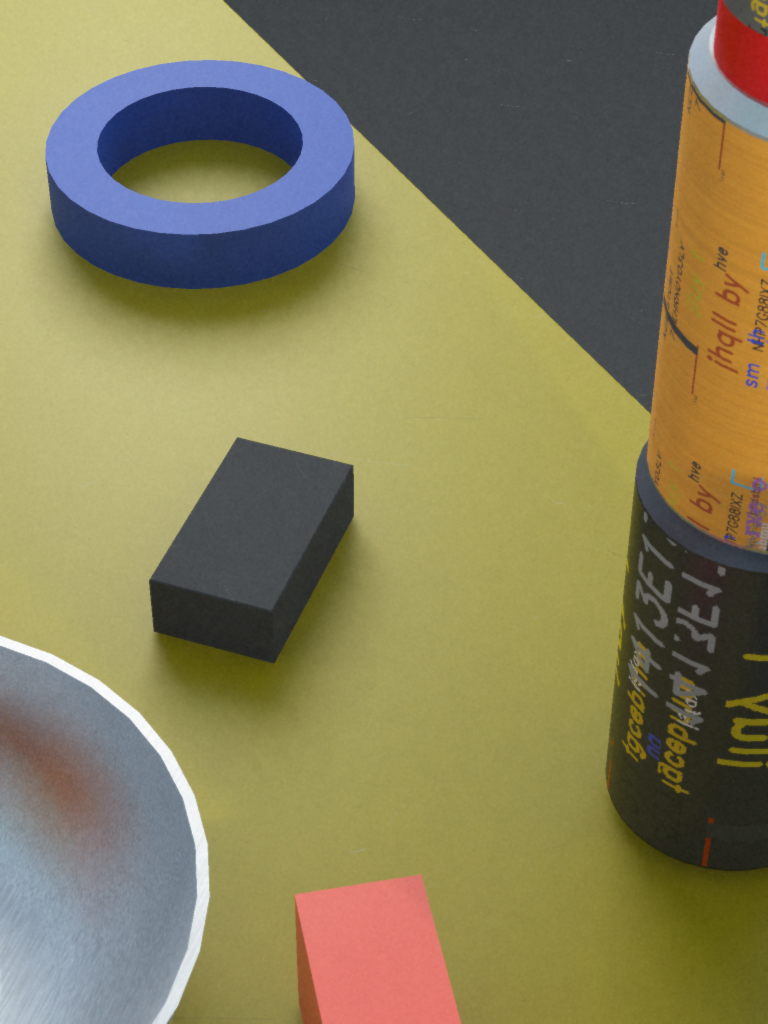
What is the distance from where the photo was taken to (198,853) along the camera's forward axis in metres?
0.591

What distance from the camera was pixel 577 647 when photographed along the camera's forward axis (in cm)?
70.9

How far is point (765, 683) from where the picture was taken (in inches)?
23.24

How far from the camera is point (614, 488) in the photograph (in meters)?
0.762

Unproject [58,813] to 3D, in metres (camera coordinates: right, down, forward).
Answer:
(-0.089, 0.082, 0.639)

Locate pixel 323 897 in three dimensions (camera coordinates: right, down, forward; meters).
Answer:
(-0.015, 0.096, 0.583)

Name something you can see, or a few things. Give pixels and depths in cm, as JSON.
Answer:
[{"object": "block", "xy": [253, 550], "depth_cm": 70.7}]

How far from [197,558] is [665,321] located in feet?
0.683

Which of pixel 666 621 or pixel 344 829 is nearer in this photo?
pixel 666 621

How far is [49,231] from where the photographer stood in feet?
2.836

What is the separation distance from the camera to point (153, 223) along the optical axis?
82.7 cm

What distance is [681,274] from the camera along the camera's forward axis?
0.528 metres

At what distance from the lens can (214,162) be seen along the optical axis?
89.7cm

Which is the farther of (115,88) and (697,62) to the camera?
(115,88)

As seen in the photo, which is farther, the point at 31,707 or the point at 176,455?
the point at 176,455

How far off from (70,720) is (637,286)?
5.500 ft

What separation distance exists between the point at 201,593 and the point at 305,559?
3.5cm

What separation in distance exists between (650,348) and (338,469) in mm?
1487
